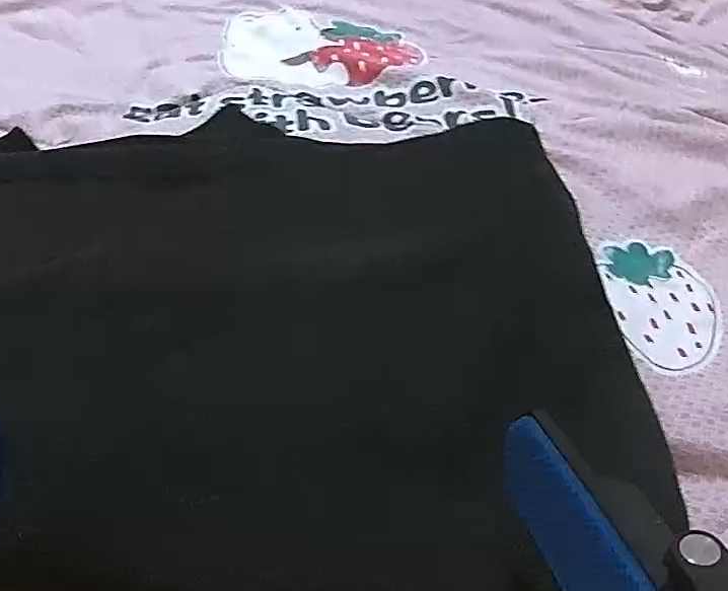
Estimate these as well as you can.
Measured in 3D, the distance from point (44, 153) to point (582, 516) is 0.301 metres.
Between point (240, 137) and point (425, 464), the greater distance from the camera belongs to point (240, 137).
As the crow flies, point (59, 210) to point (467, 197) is 0.187 metres.
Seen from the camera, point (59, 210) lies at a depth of 0.263 metres.
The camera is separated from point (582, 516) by 0.089 metres.
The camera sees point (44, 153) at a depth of 0.287 metres.
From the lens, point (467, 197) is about 0.265 metres away.
